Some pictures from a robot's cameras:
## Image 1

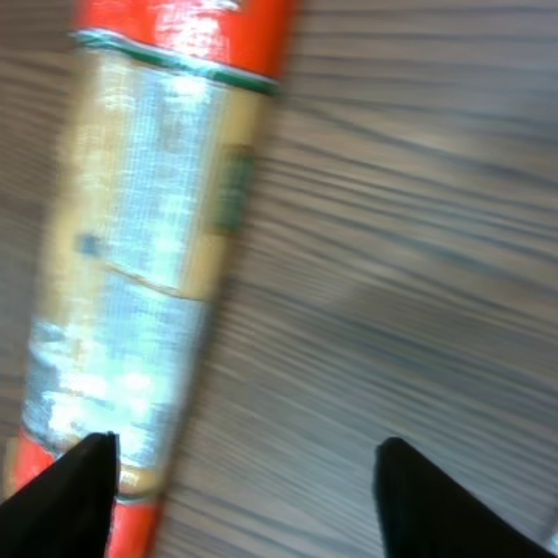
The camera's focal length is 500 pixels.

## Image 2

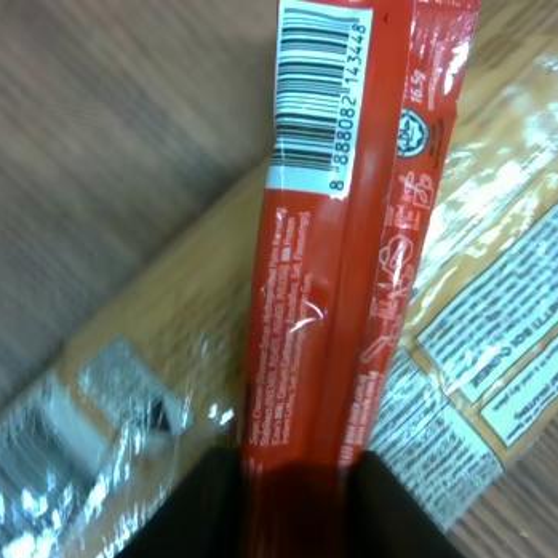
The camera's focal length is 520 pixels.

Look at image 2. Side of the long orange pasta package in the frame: right.
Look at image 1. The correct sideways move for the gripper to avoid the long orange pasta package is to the right.
